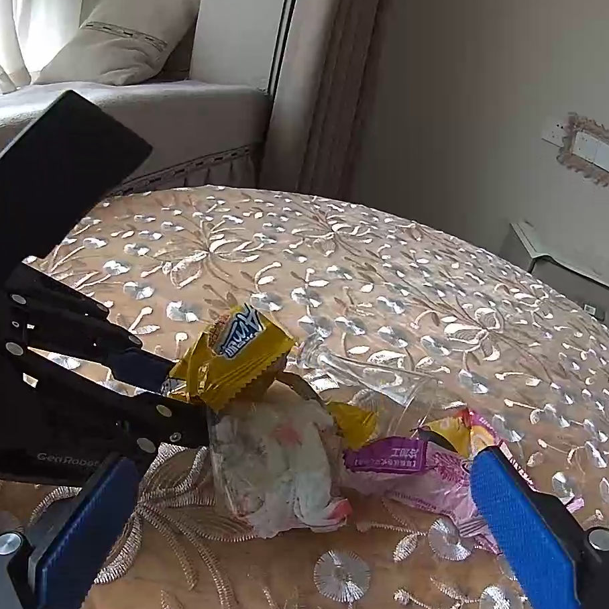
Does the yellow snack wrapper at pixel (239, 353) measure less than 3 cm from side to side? nope
